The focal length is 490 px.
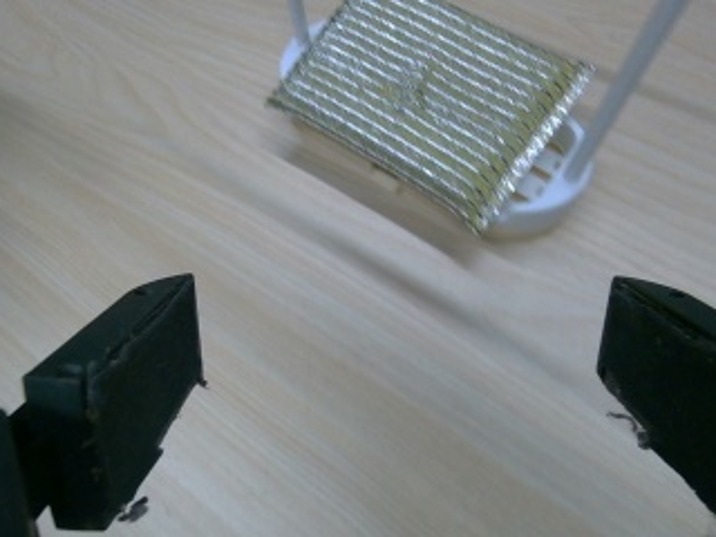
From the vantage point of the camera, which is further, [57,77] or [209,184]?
[57,77]

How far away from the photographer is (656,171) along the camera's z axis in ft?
0.797

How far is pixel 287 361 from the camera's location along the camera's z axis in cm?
22.1

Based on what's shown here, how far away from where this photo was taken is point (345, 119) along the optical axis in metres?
0.231

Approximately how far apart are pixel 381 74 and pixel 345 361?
0.449 ft

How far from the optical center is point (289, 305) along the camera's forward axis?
0.762 feet

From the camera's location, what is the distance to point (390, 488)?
0.644 ft

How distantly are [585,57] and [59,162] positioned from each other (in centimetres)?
31.0

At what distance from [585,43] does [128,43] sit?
284 millimetres

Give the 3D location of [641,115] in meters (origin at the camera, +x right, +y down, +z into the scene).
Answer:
(0.151, -0.082, 0.257)

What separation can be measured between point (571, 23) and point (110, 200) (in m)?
0.285

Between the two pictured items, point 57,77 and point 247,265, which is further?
point 57,77

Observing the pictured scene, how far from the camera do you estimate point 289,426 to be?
210 mm

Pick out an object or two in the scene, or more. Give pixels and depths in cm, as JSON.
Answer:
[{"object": "pouch", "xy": [430, 101], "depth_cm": 22.6}]

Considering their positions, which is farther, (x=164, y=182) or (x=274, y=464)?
(x=164, y=182)

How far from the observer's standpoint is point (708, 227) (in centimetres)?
22.9

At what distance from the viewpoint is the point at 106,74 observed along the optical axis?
306 millimetres

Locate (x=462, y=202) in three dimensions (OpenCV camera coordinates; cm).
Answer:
(4.5, -2.9, 21.2)
